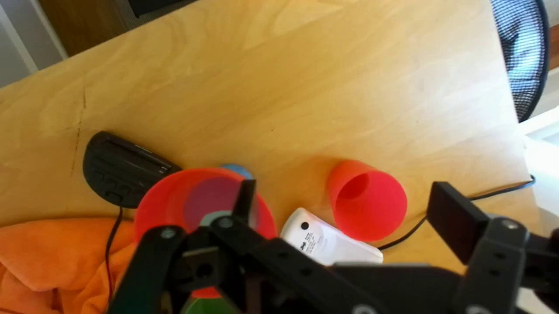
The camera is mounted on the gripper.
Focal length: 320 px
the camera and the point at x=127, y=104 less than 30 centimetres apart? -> no
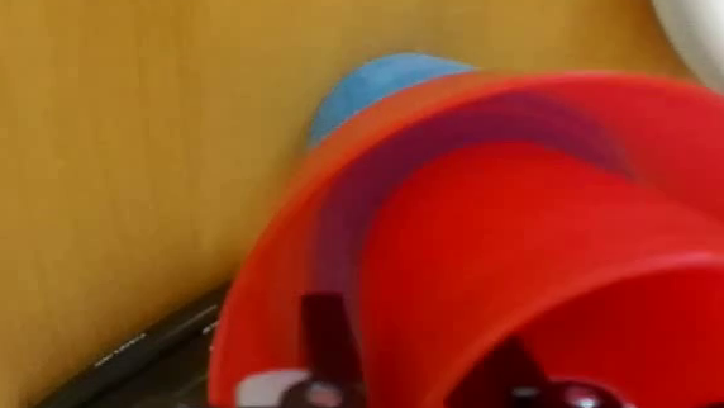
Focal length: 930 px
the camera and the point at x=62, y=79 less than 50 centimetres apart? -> yes
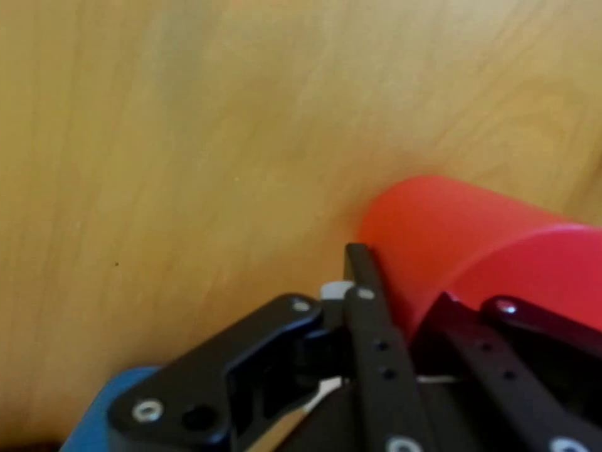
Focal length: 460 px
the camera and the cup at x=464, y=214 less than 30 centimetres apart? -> yes
